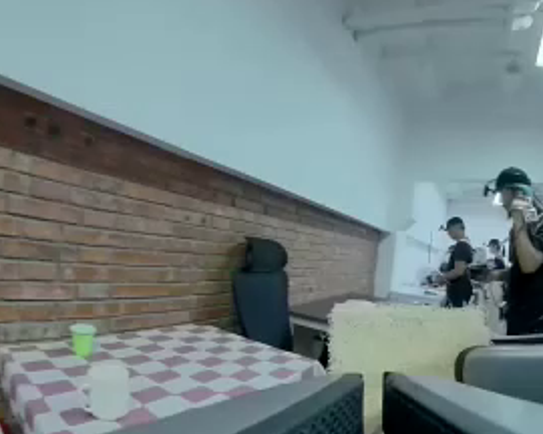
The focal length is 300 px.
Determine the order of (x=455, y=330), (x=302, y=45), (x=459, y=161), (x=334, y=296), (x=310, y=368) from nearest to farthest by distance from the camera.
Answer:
(x=455, y=330) → (x=310, y=368) → (x=302, y=45) → (x=334, y=296) → (x=459, y=161)

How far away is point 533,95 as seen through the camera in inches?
95.39

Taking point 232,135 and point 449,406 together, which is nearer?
point 449,406

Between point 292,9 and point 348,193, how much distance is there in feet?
4.347

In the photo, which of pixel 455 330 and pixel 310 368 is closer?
pixel 455 330

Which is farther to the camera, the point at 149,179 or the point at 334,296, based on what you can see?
the point at 334,296

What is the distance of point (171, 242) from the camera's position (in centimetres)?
133.5

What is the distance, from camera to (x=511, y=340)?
140 millimetres

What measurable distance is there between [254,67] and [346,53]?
1083mm

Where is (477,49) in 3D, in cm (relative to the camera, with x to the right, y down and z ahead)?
(178.5, -162.7, 216.8)

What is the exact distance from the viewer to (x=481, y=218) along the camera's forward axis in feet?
11.761

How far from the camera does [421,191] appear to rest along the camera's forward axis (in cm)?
345.8

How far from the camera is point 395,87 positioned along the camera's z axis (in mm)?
3036

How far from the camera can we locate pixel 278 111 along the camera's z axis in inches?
62.40

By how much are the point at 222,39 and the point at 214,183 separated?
64.2cm

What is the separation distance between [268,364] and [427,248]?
3.445 meters

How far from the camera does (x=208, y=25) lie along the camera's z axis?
118.3 centimetres

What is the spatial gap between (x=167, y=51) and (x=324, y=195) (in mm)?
1260

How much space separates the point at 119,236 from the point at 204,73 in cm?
69.3

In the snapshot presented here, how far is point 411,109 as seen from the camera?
128.61 inches

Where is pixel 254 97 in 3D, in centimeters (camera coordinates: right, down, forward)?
(-9.8, -56.4, 144.3)

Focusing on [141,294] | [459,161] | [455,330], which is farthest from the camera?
[459,161]

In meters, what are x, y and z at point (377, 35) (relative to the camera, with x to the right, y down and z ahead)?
(0.767, -1.506, 2.172)
